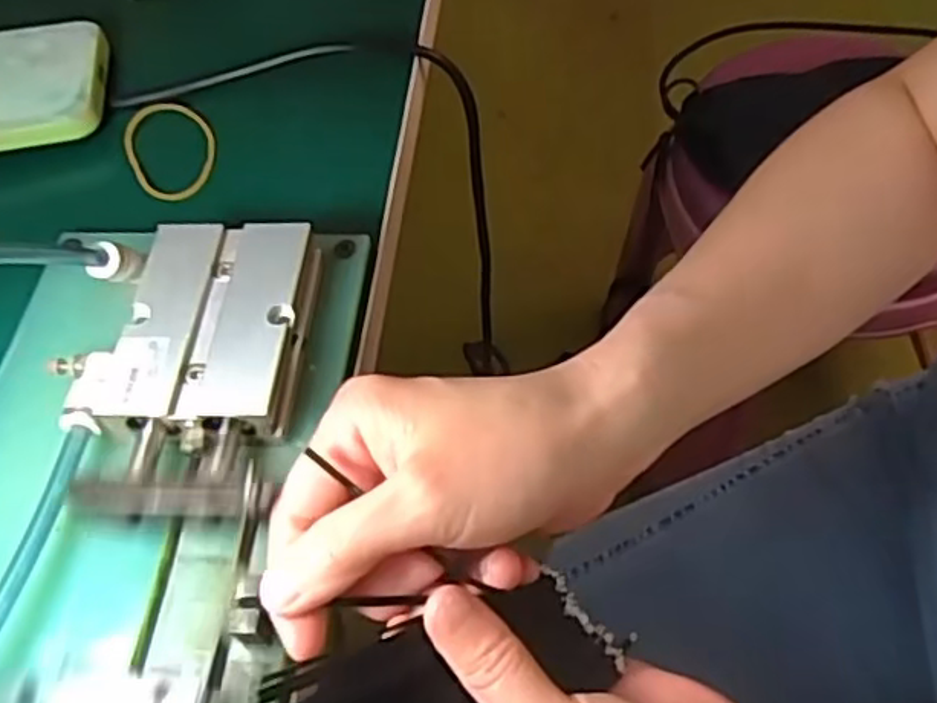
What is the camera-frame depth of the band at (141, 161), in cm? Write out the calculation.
Edge pixels: (169, 101), (169, 205)
True span parallel to the image plane ≈ 4.4 cm
Span in pixels = 205 - 101 = 104 px
Focal length ≈ 880 px
Distance = focal length * true span / span in pixels = 880 * 4.4 / 104 = 37.2 cm
